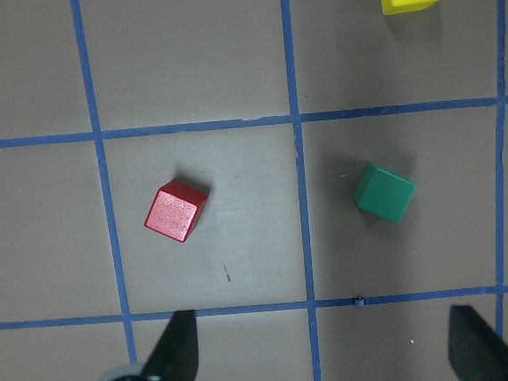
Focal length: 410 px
Q1. Must the jaws be moved left so they line up with the red block? Reply YES or NO.
A1. YES.

Q2. How far must the jaws travel forward to reach the level of the red block?
A2. 11.7 inches.

